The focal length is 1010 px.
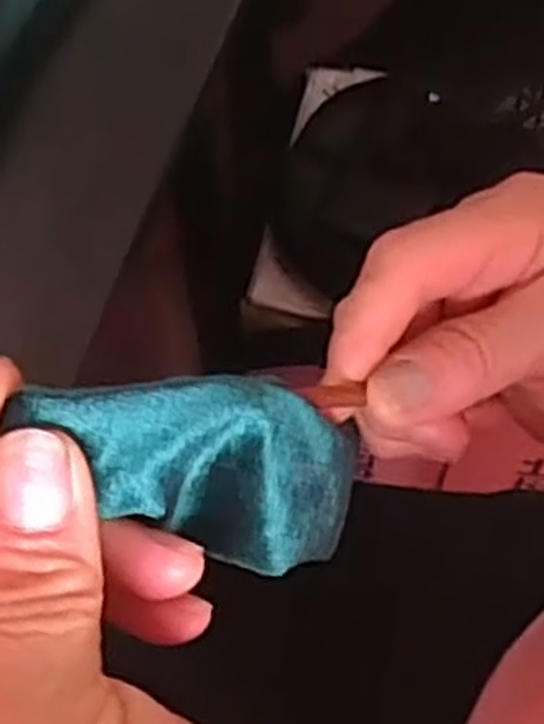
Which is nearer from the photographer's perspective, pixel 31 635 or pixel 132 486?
pixel 31 635

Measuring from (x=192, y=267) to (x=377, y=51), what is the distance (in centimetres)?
29.0

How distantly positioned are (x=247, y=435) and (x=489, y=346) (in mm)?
85

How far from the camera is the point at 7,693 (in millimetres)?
161

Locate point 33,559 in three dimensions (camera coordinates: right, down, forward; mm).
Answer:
(-42, 35, 177)

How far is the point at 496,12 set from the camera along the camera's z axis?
2.837 ft

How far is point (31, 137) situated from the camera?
1.308 feet

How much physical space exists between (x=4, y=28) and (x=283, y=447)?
24.6 centimetres

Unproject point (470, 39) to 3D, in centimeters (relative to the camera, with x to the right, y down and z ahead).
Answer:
(17.1, -27.9, 88.4)

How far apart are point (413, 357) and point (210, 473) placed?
0.258 ft

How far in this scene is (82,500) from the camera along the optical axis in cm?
18.5

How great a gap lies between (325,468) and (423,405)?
3.6cm

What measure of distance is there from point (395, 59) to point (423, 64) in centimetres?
2.5

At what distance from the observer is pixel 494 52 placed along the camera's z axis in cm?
88.5

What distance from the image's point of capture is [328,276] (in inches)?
26.24

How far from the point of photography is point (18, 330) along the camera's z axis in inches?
18.14

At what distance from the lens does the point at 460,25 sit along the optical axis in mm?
877

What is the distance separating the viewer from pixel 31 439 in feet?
0.581

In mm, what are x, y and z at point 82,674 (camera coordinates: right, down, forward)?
(-32, 53, 169)
